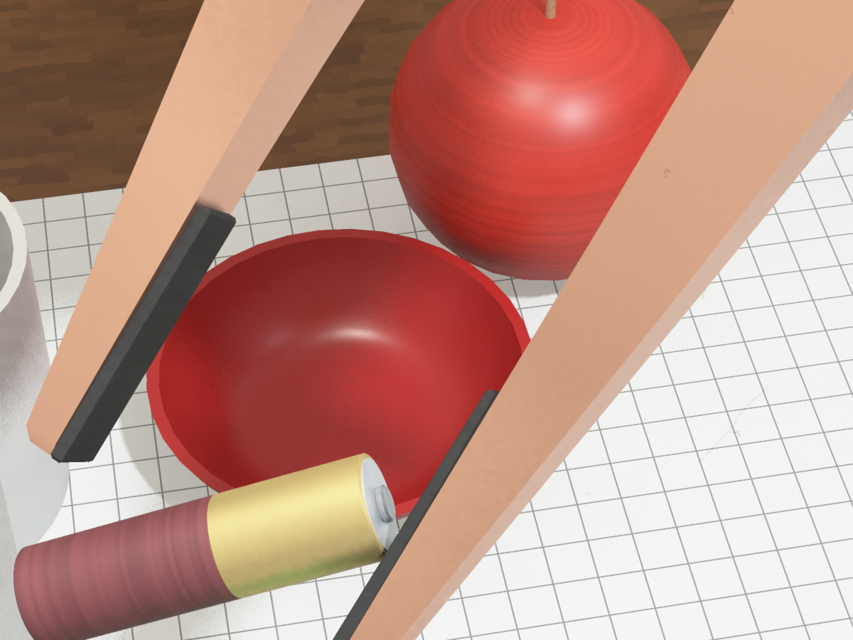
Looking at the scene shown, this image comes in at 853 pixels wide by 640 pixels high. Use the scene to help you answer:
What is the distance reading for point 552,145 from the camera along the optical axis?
1.723 feet

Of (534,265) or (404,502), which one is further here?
(534,265)

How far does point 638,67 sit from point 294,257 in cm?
10.0

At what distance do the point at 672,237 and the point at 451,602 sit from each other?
253 mm

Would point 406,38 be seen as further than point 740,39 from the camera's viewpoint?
Yes

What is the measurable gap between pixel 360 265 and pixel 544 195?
0.056 meters

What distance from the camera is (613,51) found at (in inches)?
20.96

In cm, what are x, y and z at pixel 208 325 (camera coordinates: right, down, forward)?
(-5.5, 0.1, 54.5)

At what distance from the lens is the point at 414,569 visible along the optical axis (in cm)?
27.7

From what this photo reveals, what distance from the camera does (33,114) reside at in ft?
6.047

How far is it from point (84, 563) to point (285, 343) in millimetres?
270

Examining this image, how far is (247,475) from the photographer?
526mm

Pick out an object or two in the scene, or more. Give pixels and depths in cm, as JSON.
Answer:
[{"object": "bowl", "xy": [332, 359], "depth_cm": 55.4}]

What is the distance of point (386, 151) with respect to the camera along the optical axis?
1.814 metres

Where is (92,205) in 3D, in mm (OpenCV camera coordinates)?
(-92, -31, 597)

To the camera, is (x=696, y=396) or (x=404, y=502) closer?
(x=404, y=502)

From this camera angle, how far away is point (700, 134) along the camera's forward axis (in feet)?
0.878

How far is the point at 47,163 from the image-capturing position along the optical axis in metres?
1.803
